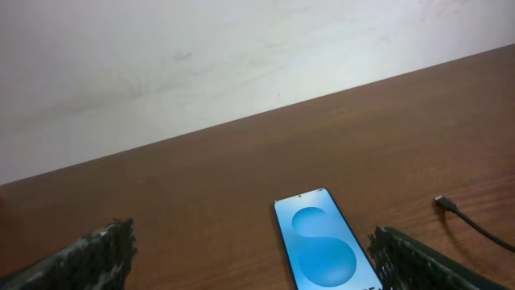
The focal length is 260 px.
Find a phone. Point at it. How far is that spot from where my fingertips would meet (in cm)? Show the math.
Where the fingertips would meet: pixel (255, 238), depth ≈ 9.5 cm
Phone: pixel (330, 263), depth ≈ 26.2 cm
Ahead = object depth − fingertip depth = 26.2 − 9.5 = 16.7 cm
Right of the fingertips ≈ 7.4 cm
Down from the fingertips ≈ 8.4 cm
Distance = √(ahead² + right² + down²) = √(16.7² + 7.4² + 8.4²) = 20.1 cm
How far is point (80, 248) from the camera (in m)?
0.072
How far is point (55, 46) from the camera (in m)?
0.517
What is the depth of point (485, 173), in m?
0.318
